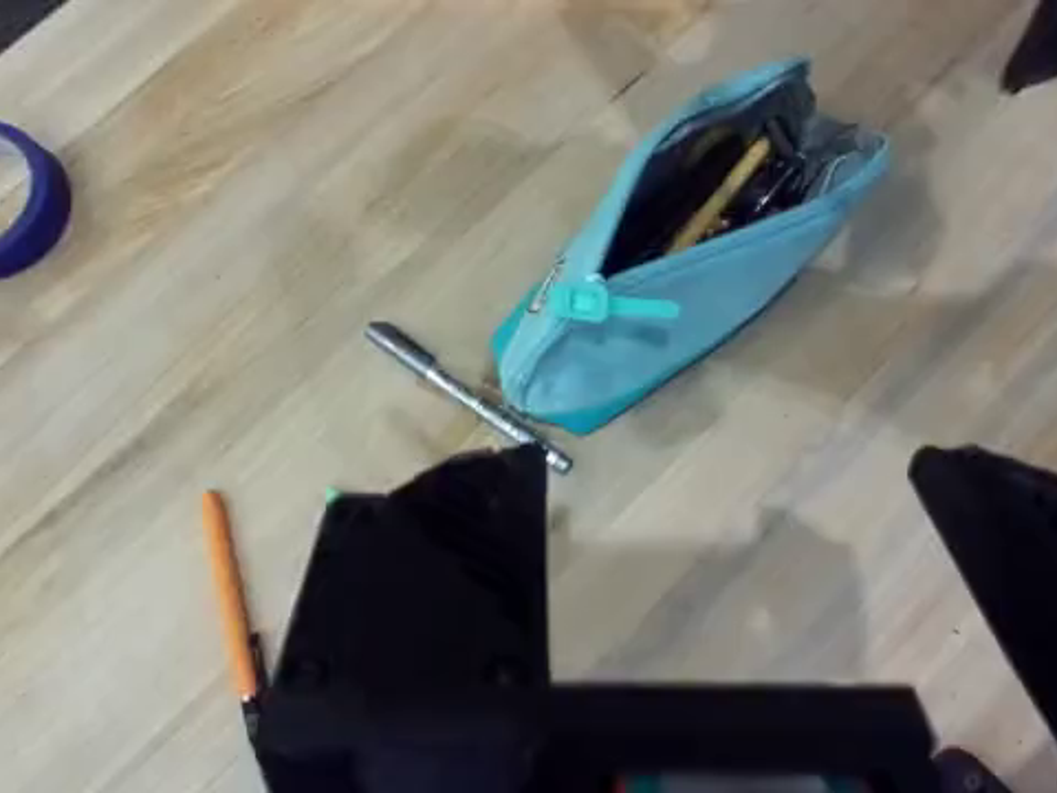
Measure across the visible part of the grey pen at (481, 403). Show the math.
Actual size ≈ 14.2 cm
Endpoints: (369, 324), (571, 468)
Size in pixels = √((571 − 369)² + (468 − 324)²) = 248 px
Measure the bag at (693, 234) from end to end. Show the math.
Actual size ≈ 23.1 cm
Endpoints: (522, 411), (815, 109)
Size in pixels = √((815 − 522)² + (411 − 109)²) = 421 px
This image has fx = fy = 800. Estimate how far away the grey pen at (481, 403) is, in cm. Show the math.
Depth = focal length × actual size / size in pixels = 800 × 14.2 / 248 = 45.8 cm
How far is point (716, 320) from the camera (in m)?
0.413
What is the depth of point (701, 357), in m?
0.450
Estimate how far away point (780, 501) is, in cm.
43.3
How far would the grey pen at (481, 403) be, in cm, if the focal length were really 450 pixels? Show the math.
Depth = focal length × actual size / size in pixels = 450 × 14.2 / 248 = 25.8 cm
